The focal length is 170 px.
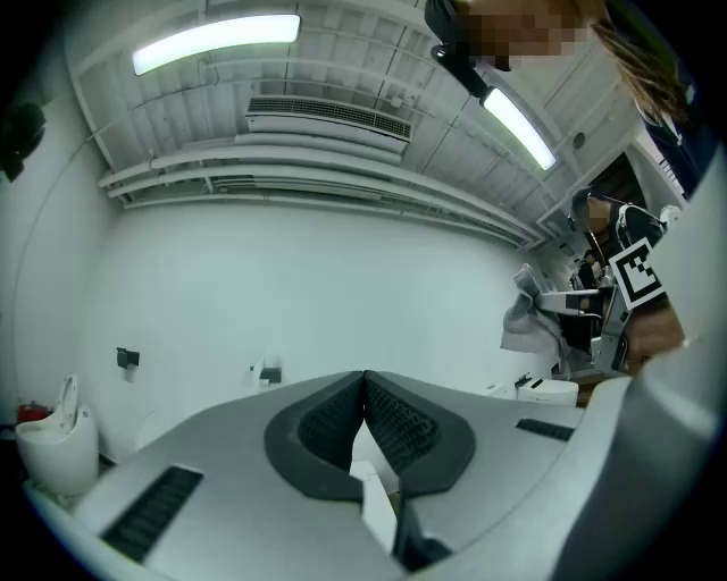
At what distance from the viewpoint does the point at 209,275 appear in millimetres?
1140

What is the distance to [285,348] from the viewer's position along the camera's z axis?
1104mm

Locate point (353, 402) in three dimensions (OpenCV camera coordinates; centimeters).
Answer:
(-0.7, 7.0, 9.4)

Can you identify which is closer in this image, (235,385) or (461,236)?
(235,385)

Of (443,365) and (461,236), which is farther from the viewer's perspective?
(461,236)

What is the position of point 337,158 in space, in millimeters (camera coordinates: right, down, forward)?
(-229, -1097, 1222)

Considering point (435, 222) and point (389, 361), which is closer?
point (389, 361)

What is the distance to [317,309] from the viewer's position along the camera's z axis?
4.169 feet

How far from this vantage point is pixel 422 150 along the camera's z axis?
1496 mm

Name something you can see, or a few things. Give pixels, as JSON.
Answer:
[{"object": "slatted air vent", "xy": [331, 115]}]

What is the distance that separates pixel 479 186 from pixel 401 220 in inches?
51.99

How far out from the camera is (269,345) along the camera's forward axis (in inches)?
42.69

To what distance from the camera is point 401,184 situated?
5.250 feet

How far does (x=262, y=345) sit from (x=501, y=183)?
332.2 cm

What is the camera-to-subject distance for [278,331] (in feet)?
3.72

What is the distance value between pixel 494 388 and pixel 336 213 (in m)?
2.43

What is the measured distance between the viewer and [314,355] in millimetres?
1133

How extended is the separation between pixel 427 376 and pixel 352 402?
1426 millimetres
